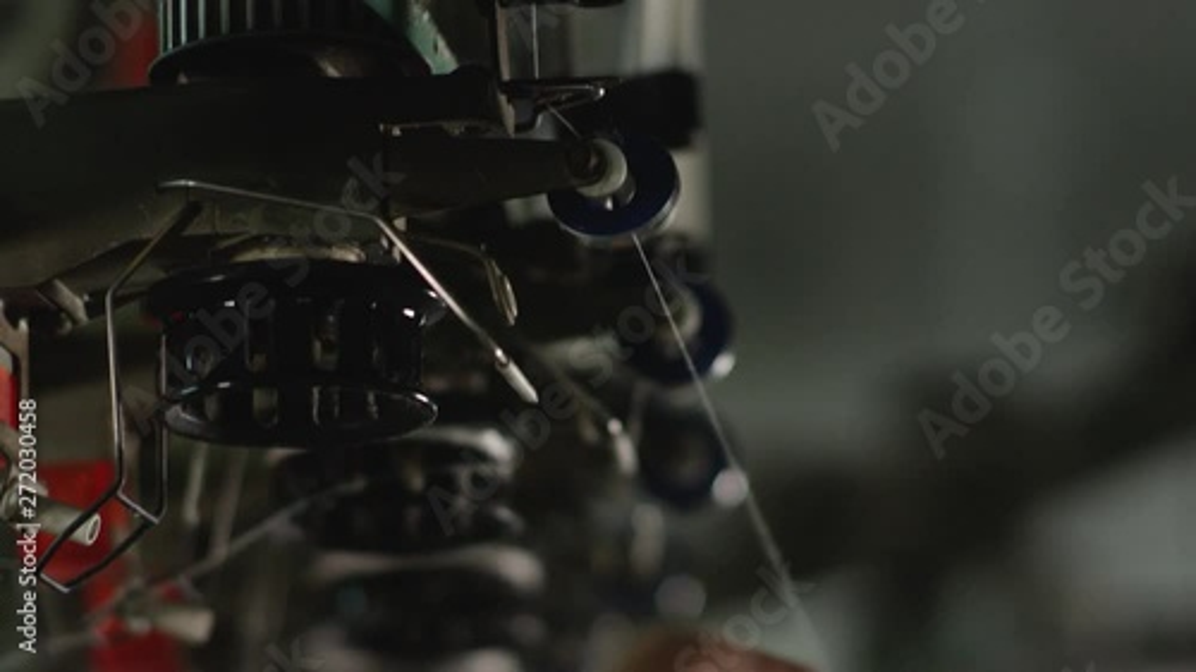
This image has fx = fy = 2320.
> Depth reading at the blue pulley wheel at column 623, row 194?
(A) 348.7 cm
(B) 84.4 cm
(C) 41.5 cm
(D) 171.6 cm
(C) 41.5 cm
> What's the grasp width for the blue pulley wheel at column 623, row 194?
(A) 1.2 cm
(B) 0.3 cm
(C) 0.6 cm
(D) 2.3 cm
(D) 2.3 cm
